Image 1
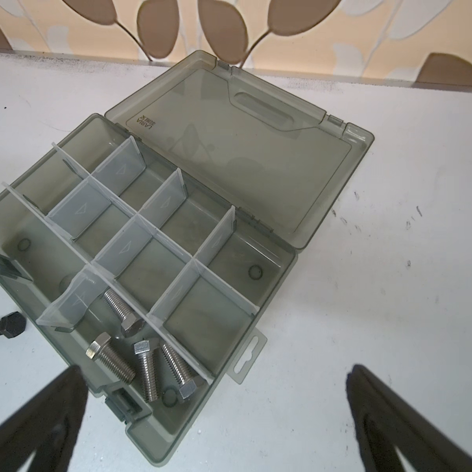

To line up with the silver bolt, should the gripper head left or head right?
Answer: left
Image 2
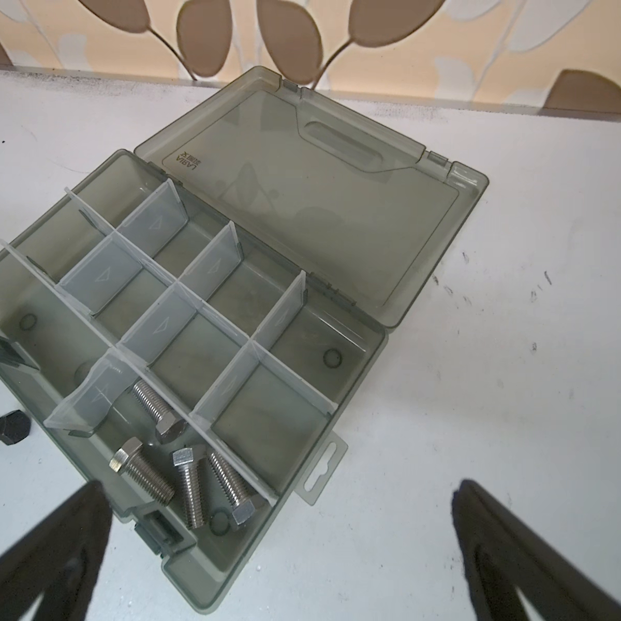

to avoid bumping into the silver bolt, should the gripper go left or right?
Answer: right
